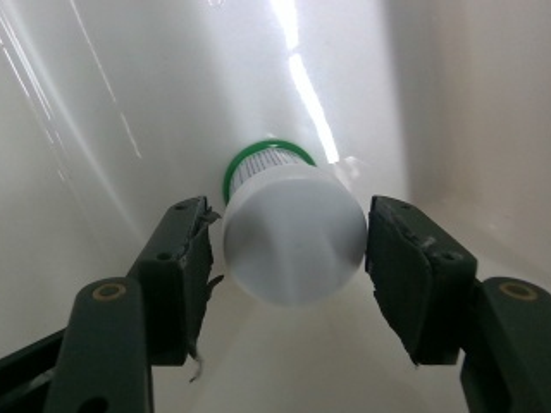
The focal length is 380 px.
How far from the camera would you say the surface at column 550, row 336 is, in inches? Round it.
2 inches.
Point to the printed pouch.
Not in the image.
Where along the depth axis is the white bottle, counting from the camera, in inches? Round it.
4 inches.
